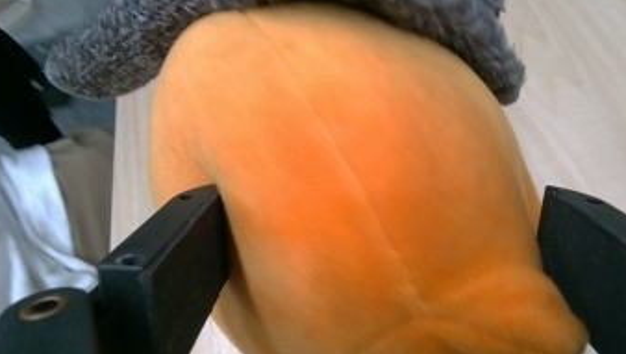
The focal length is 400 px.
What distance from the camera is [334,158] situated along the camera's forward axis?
0.240 feet

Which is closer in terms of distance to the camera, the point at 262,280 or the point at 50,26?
the point at 262,280

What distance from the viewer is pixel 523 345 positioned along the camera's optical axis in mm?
67

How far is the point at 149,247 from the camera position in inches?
2.64

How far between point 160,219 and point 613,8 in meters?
0.291

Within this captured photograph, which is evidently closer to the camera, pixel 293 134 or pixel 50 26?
pixel 293 134

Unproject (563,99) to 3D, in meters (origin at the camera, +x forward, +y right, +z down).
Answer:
(0.208, 0.136, -0.042)

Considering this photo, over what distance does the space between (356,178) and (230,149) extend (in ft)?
0.087

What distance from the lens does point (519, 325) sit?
0.221 feet

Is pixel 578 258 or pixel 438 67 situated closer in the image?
pixel 578 258

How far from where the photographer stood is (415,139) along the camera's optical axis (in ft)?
0.244

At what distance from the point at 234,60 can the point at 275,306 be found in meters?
0.061

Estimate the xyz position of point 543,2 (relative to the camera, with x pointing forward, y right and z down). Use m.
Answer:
(0.246, 0.148, -0.112)

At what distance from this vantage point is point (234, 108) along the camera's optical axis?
0.094 metres

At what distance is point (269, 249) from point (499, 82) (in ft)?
0.286

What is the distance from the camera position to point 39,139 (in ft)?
1.527

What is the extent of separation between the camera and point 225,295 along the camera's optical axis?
94 mm

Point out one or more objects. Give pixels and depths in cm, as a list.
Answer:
- orange plush pumpkin [349,184]: 7.2 cm
